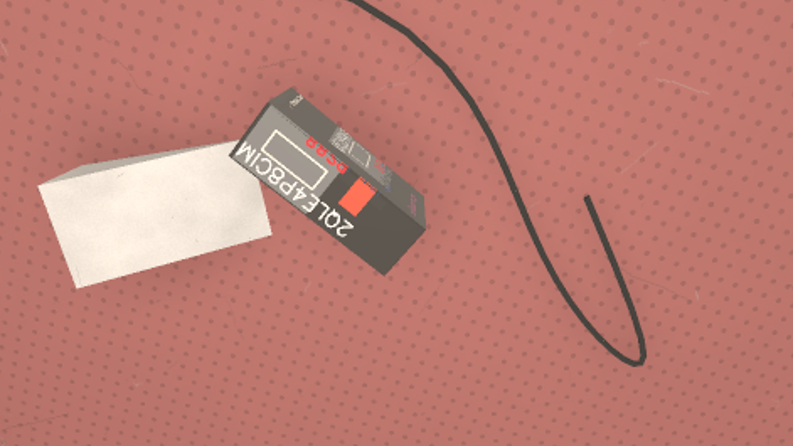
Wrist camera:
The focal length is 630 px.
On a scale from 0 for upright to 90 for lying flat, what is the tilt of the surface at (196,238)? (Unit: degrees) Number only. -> 65
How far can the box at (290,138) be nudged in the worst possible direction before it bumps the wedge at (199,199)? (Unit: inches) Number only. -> 0.2
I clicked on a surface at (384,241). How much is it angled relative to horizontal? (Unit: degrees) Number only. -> 0
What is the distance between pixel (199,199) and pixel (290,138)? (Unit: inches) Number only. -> 3.1
